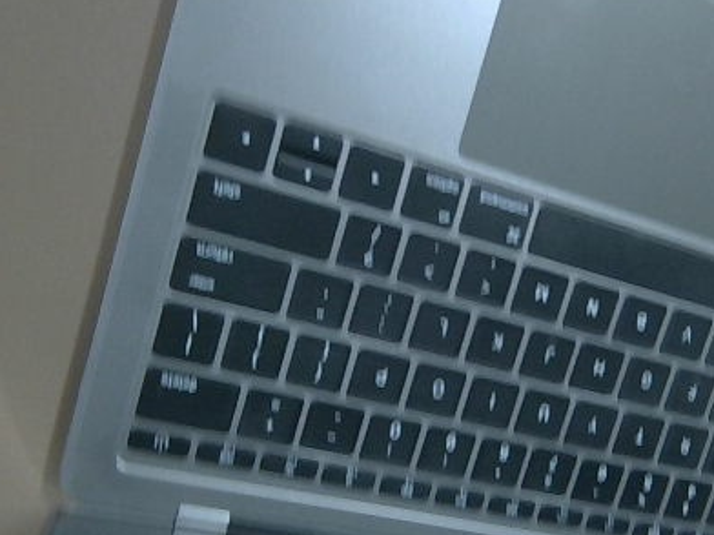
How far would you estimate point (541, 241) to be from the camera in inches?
10.35

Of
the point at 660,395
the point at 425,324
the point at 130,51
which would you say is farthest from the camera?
the point at 660,395

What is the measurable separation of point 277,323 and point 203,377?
26mm

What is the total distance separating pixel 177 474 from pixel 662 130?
184 mm

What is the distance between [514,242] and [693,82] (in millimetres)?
78

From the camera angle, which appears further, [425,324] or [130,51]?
[425,324]

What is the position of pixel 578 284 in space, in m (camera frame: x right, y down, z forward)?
(0.071, 0.005, 0.268)

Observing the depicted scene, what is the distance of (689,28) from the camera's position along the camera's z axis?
0.264 meters

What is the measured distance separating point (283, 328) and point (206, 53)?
7.9 cm

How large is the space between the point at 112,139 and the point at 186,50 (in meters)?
0.032

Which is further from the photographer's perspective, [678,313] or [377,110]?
[678,313]

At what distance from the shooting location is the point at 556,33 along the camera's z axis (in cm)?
25.5

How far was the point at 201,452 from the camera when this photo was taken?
0.252 meters

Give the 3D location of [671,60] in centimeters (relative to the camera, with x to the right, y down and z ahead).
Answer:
(9.9, -6.6, 26.4)

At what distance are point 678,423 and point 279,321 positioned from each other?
0.145m

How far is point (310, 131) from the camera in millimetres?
244

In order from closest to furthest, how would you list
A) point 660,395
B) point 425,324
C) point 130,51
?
point 130,51 < point 425,324 < point 660,395

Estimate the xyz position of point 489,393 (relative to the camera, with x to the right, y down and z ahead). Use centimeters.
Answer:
(4.2, 4.1, 26.8)

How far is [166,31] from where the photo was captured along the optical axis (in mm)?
237

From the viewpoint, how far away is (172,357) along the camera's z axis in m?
0.246

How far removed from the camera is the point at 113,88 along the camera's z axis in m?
0.237

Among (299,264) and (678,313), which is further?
(678,313)

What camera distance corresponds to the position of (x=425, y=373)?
0.860 ft
